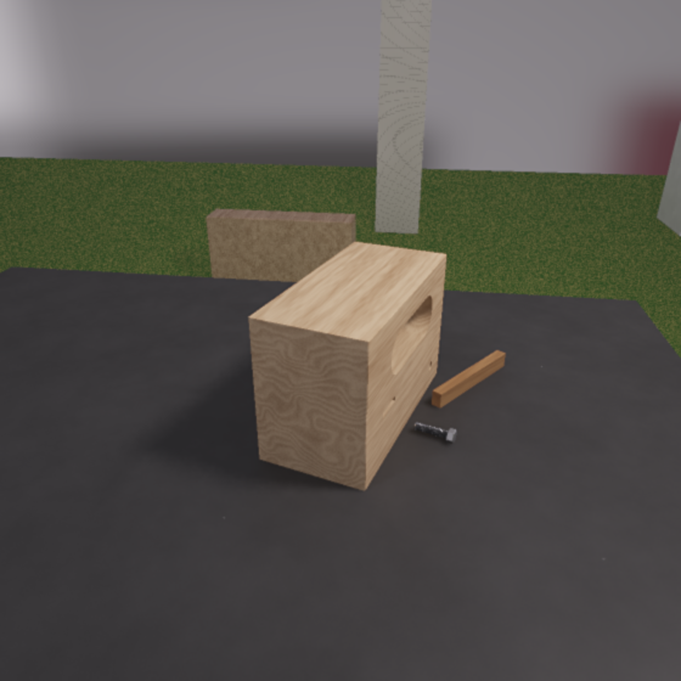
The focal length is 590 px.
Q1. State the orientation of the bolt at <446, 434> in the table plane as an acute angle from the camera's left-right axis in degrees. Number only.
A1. 27

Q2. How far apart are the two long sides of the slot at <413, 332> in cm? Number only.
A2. 3.3

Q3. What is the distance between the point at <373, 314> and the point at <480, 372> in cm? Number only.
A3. 17.1

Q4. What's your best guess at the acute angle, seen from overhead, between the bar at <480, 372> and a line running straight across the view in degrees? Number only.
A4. 45

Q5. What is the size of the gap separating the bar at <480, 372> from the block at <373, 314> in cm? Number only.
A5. 1.0

